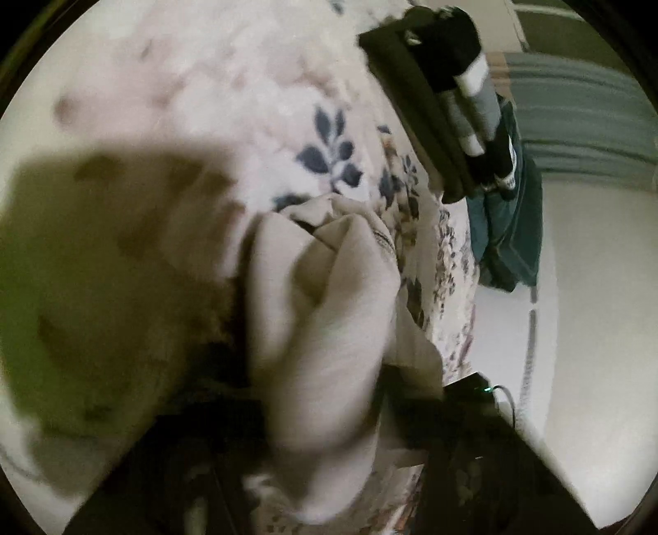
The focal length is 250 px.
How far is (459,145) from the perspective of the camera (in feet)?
0.890

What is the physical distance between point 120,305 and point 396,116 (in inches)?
12.01

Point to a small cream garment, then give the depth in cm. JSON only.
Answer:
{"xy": [324, 329], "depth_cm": 8.1}

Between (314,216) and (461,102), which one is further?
(461,102)

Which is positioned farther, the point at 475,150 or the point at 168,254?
the point at 475,150

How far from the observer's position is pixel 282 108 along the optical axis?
111 mm

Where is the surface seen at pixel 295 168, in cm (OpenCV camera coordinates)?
(-2.0, -5.8, 12.4)

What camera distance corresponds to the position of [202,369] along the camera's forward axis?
0.086 m

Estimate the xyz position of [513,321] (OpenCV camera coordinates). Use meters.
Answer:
(0.828, 0.200, 0.918)

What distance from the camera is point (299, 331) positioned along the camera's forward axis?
0.086 meters

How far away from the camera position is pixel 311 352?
0.078 metres

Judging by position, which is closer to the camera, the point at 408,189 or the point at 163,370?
the point at 163,370

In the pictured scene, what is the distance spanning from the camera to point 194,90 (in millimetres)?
69

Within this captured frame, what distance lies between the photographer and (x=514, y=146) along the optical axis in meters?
0.586

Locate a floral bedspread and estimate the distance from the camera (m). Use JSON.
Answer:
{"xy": [254, 106], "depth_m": 0.096}

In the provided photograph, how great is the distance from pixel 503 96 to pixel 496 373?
108.3cm

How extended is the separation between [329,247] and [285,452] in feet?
0.273

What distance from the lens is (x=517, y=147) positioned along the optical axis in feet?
2.027

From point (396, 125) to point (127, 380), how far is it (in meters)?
0.315
